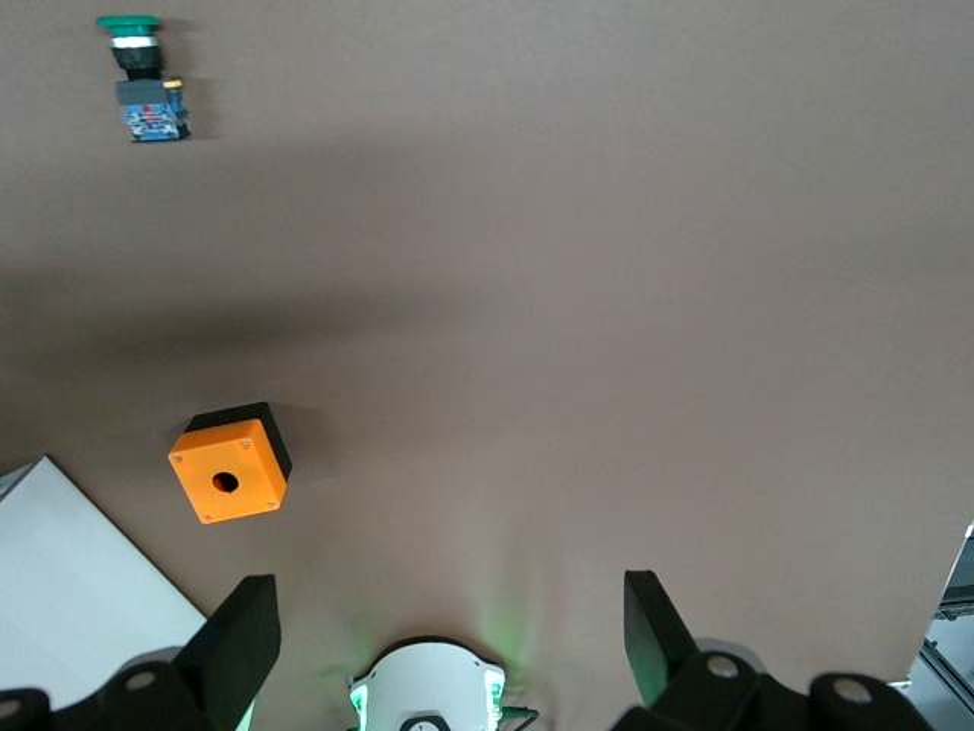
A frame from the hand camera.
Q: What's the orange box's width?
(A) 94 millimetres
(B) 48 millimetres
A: A
